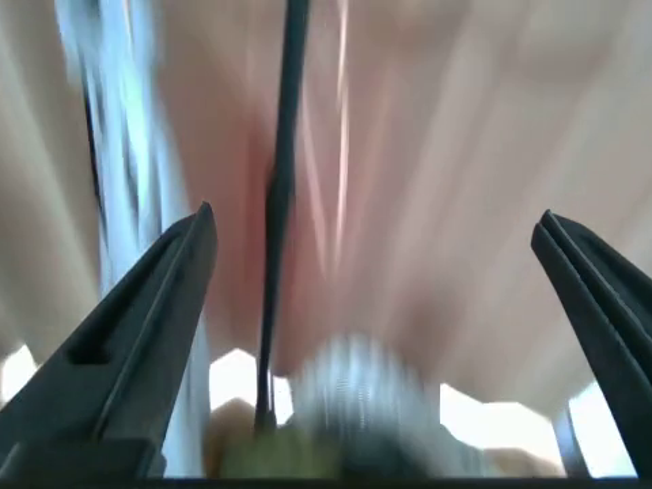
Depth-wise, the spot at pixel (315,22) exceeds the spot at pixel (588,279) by 41.0 cm.
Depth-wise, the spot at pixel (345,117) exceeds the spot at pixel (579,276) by 50.8 cm.
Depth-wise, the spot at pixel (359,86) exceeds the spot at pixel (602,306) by 49.3 cm.
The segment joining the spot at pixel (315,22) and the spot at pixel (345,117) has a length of 14.6 cm.
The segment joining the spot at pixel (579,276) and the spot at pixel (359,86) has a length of 53.5 cm.
